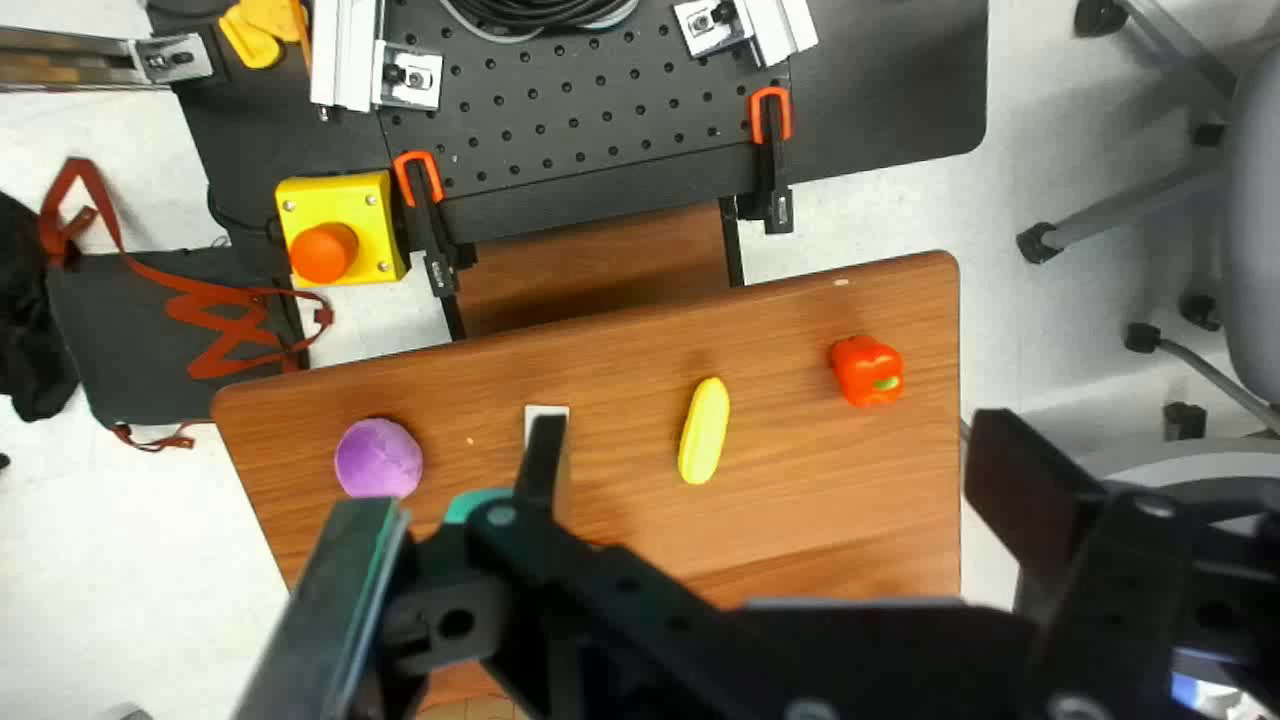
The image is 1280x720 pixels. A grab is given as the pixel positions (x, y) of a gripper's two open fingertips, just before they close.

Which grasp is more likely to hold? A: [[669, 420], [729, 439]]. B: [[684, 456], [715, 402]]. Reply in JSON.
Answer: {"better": "A", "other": "too_narrow"}

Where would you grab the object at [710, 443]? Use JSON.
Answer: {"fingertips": [[672, 418], [731, 427]]}

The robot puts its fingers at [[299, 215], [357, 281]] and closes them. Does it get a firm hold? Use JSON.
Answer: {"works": true}

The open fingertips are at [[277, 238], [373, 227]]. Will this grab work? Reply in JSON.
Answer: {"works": true}

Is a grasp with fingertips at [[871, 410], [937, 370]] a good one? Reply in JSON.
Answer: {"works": false, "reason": "misses"}

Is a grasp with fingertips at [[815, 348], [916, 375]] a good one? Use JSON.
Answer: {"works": true}

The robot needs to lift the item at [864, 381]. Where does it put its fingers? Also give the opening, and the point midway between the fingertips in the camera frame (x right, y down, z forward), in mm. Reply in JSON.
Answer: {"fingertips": [[833, 400], [896, 336]], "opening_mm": 70, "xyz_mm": [178, 6, 584]}

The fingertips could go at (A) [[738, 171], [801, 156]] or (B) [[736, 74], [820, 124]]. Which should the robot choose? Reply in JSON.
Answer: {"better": "A", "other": "slips"}

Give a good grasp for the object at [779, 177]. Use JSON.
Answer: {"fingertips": [[746, 167], [793, 156]]}

